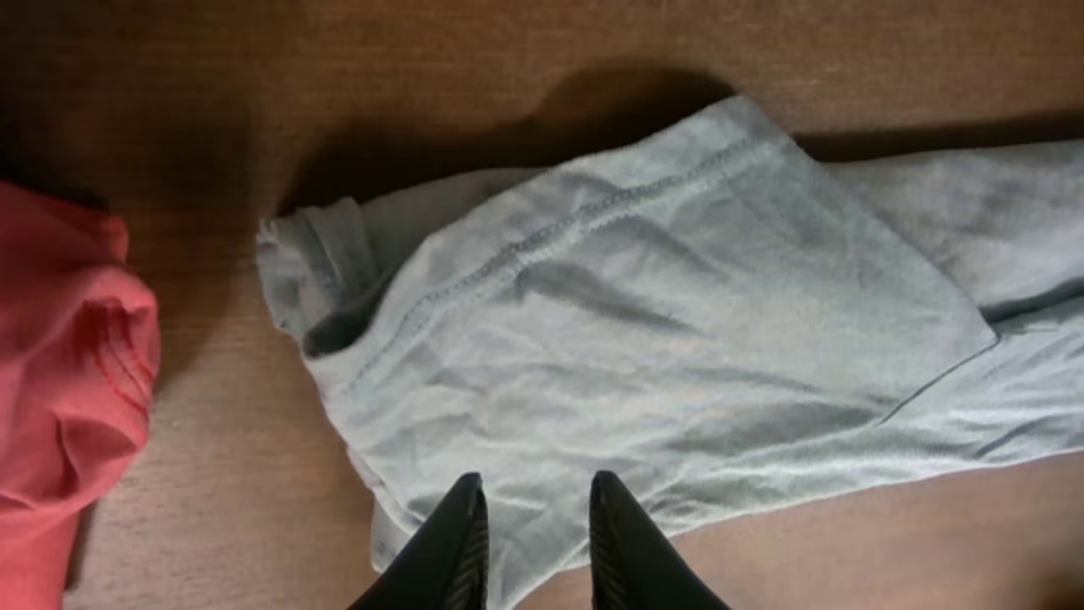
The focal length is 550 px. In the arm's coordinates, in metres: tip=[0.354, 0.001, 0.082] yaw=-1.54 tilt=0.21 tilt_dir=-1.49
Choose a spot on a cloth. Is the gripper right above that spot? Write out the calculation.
Cloth: pixel (680, 322)
Going straight down, the gripper lands at: (483, 301)
Offset right in the image ≈ 0.070 m
Offset up in the image ≈ -0.017 m
Image right, in the arm's axes = (cos(yaw), sin(yaw)) = (cos(-1.54), sin(-1.54)) = (0.031, -1.000)
Image up, in the arm's axes = (-sin(yaw), cos(yaw)) = (1.000, 0.031)
Move = offset right × image right + offset up × image up = 0.070 × (0.031, -1.000) + (-0.017) × (1.000, 0.031) = (-0.015, -0.071) m
Goal = tip + move = (0.354, 0.001) + (-0.015, -0.071) = (0.339, -0.070) m
Distance to move = √((-0.015)² + (-0.071)²) = 0.073 m
Lined up (within 0.02 m)? 0.073 ≥ 0.02, so no
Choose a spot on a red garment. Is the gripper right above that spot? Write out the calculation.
Red garment: pixel (77, 304)
Going straight down, the gripper lands at: (483, 301)
Offset right in the image ≈ -0.081 m
Offset up in the image ≈ 0.027 m
Image right, in the arm's axes = (cos(yaw), sin(yaw)) = (cos(-1.54), sin(-1.54)) = (0.031, -1.000)
Image up, in the arm's axes = (-sin(yaw), cos(yaw)) = (1.000, 0.031)
Move = offset right × image right + offset up × image up = -0.081 × (0.031, -1.000) + 0.027 × (1.000, 0.031) = (0.024, 0.082) m
Goal = tip + move = (0.354, 0.001) + (0.024, 0.082) = (0.378, 0.083) m
Distance to move = √(0.024² + 0.082²) = 0.085 m
Lined up (within 0.02 m)? 0.085 ≥ 0.02, so no
